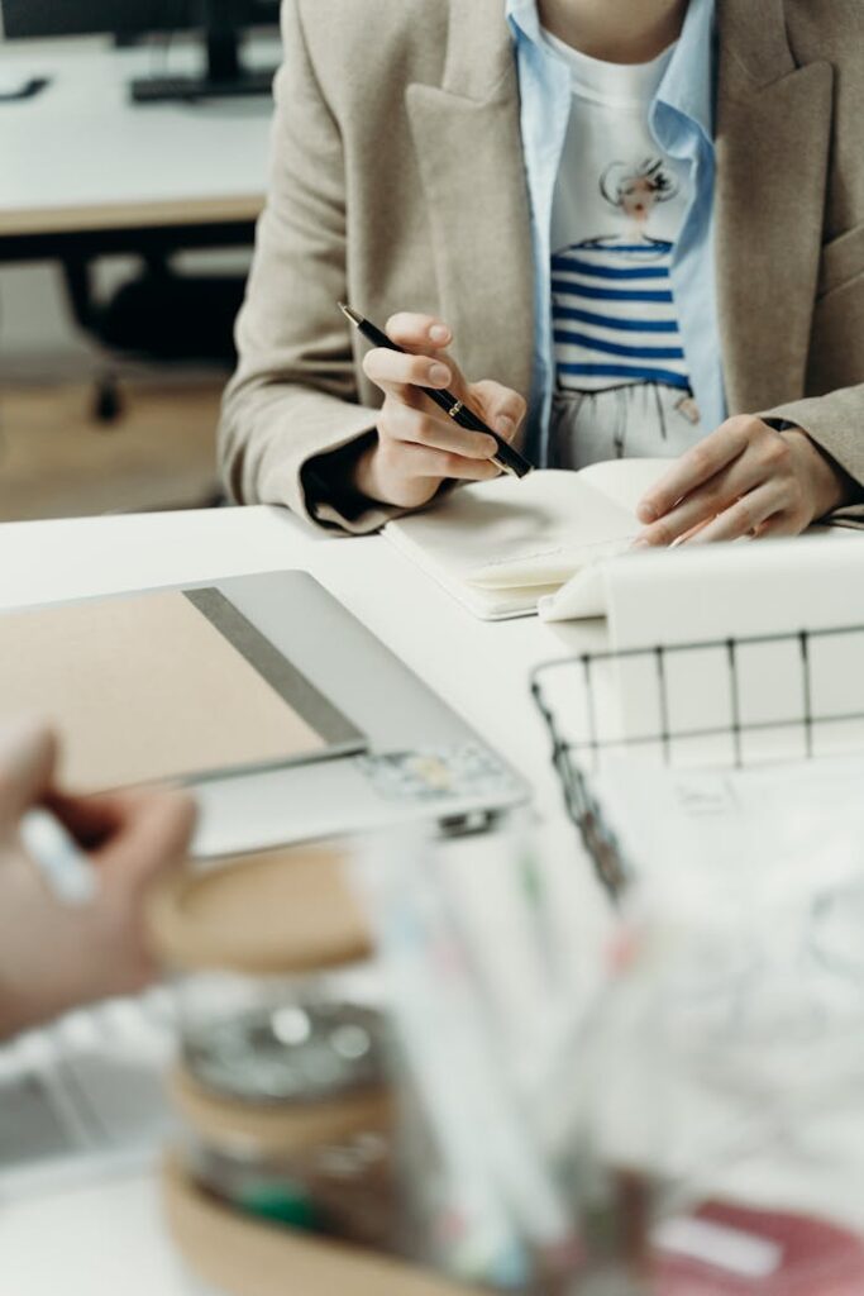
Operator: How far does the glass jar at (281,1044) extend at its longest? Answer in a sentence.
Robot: A ruler laid along the glass jar at (281,1044) would read about 0.5 ft.
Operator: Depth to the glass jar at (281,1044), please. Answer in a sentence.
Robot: The distance from the camera to the glass jar at (281,1044) is 3.2 ft.
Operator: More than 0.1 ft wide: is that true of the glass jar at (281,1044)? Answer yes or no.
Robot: Yes.
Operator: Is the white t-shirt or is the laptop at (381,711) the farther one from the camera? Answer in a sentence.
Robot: Comparing the laptop at (381,711) and the white t-shirt, the more distant object is the white t-shirt.
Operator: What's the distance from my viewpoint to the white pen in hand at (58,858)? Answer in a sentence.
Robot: The white pen in hand at (58,858) is at a depth of 3.4 ft.
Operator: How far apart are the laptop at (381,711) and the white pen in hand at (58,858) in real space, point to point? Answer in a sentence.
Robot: The actual distance between the laptop at (381,711) and the white pen in hand at (58,858) is close to 1.0 ft.
